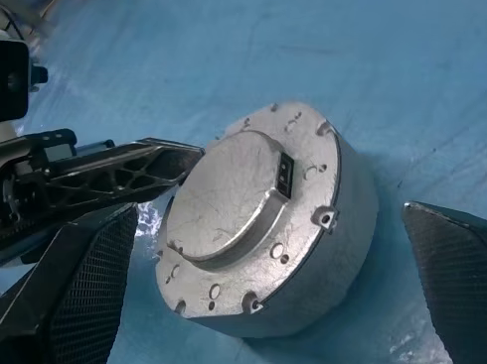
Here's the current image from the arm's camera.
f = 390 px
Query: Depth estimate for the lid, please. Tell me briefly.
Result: Around 13.7 cm.
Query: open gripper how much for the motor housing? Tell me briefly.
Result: 7.7 cm or so.
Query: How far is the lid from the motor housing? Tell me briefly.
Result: roughly 3.6 cm
